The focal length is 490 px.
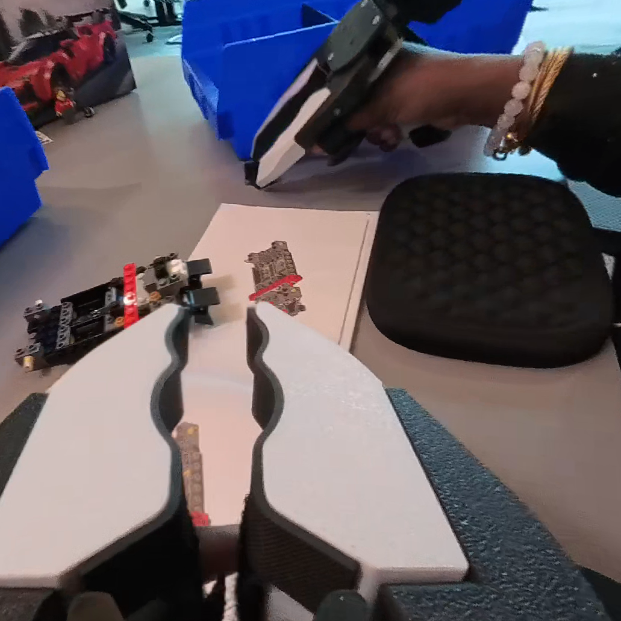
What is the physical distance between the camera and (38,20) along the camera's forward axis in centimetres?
53.9

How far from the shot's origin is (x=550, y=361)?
0.270 m

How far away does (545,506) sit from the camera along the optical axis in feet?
0.707

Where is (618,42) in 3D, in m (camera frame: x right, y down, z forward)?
(1.389, -1.250, 2.742)

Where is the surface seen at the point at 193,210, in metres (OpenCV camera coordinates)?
(-0.106, -0.084, 0.410)

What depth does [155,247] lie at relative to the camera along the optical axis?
0.366 meters

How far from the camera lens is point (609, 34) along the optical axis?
9.332 ft

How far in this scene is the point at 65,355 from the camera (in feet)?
0.876

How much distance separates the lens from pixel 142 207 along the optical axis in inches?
16.38

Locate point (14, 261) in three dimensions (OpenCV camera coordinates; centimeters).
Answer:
(-24.4, -3.9, 35.8)

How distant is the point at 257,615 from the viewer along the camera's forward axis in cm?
17.3

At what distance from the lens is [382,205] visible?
0.379 meters
